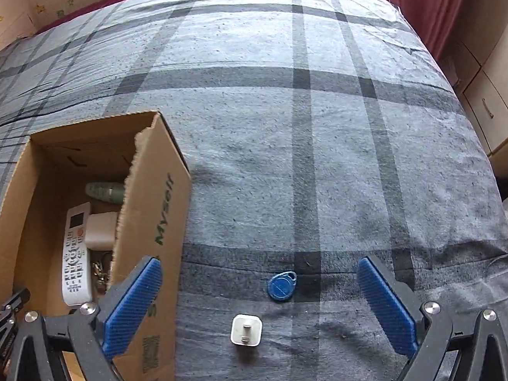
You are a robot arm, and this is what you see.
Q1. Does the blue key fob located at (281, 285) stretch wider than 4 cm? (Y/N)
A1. N

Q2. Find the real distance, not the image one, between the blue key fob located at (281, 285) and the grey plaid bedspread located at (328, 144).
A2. Just about 7.3 in.

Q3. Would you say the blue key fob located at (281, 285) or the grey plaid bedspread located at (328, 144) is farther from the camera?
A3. Looks like the grey plaid bedspread.

